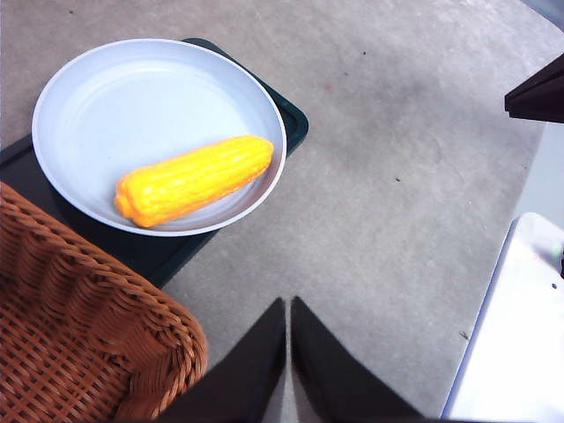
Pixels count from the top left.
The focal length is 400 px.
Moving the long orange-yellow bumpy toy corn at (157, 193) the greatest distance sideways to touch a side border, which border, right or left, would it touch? right
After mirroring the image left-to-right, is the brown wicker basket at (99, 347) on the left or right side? right
